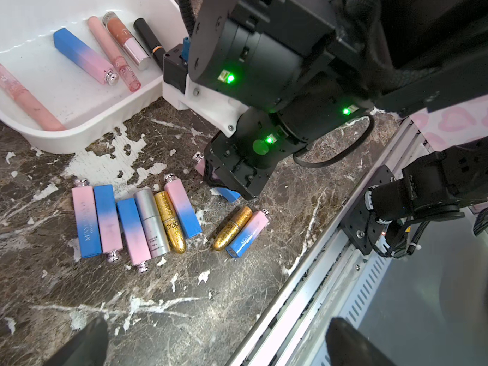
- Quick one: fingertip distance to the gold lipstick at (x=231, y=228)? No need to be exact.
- About 22 centimetres.
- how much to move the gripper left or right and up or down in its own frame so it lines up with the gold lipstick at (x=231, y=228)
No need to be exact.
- 2 centimetres to the right, 9 centimetres down.
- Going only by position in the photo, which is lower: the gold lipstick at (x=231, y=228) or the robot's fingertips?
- The robot's fingertips.
